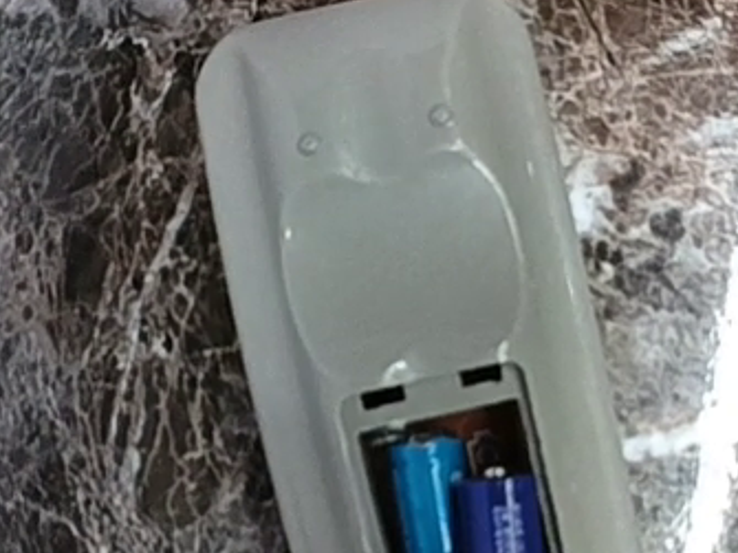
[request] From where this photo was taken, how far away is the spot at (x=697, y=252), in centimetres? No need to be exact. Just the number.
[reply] 11
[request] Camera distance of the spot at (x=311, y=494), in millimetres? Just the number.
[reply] 96
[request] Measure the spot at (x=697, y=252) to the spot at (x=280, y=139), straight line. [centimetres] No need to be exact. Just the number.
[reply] 7
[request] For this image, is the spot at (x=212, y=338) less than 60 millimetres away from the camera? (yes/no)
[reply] no
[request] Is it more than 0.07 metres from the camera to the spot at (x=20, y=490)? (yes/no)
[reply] yes
